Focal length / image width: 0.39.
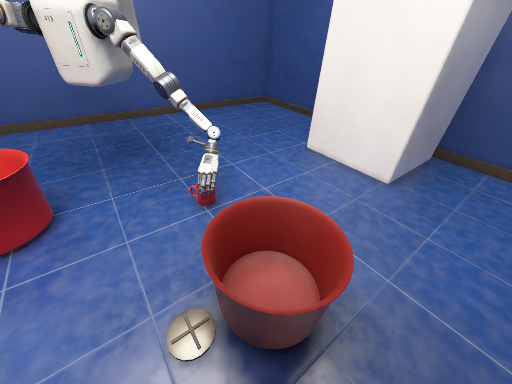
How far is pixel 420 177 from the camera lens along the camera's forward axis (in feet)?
4.180

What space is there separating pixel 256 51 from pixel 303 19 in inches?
23.23

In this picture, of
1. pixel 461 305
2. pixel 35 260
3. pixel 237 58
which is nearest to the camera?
pixel 461 305

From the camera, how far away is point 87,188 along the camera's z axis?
3.444 ft

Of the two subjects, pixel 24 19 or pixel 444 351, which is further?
pixel 24 19

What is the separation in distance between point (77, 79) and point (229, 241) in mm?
931

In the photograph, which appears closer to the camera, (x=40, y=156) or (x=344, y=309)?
(x=344, y=309)

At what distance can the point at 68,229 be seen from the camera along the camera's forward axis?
825 mm

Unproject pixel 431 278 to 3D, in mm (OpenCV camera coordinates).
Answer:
(578, 285, 711)

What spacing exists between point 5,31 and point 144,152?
3.738 feet

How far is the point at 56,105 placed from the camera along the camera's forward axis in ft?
5.437

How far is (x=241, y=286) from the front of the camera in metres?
0.655

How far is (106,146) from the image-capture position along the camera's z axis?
1455 mm

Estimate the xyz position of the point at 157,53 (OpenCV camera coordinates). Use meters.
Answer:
(-0.858, -1.206, 1.879)

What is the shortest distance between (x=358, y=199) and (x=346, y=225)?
0.227m

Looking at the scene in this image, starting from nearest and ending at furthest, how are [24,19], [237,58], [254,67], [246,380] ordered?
[246,380] < [24,19] < [237,58] < [254,67]

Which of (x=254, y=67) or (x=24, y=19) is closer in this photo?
(x=24, y=19)

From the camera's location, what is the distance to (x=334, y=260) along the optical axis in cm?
55.7

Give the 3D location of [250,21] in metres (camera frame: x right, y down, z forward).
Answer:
(-0.056, -1.751, 2.217)

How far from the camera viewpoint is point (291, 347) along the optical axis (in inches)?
21.00

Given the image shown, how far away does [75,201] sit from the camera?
0.965 m

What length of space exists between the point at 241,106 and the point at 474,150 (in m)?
2.056

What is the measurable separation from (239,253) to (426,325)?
558 millimetres
